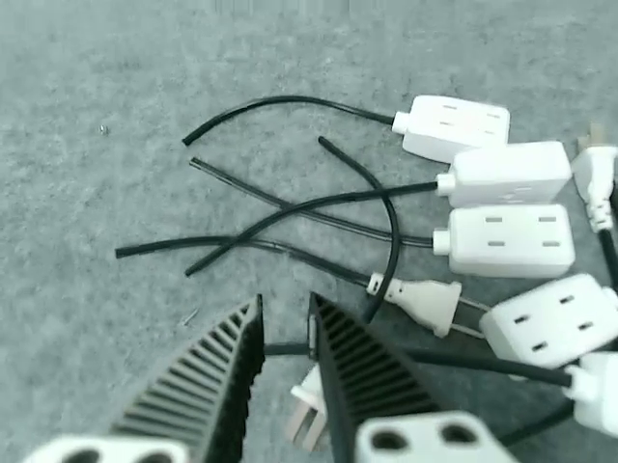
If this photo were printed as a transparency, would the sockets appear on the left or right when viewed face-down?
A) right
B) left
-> B
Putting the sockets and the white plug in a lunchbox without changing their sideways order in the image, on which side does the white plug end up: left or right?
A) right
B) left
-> B
